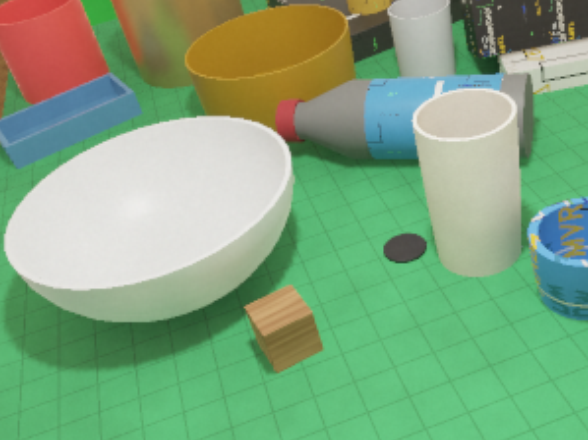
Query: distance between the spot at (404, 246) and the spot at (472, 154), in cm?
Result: 10 cm
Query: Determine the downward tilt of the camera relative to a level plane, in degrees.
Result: 34 deg
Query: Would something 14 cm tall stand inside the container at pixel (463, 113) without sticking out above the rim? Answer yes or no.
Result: no
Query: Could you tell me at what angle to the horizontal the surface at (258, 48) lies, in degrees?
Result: 87 deg
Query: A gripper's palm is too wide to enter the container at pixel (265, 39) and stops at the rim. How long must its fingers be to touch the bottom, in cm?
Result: 5 cm
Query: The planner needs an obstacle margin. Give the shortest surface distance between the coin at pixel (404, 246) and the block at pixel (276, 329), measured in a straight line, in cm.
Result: 6 cm
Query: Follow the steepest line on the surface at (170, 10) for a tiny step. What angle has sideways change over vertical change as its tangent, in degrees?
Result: 0 deg
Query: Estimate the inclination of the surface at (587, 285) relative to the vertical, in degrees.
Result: 4 deg
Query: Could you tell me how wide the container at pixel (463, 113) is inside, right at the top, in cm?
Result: 5 cm
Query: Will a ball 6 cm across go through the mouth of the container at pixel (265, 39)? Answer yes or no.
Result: yes
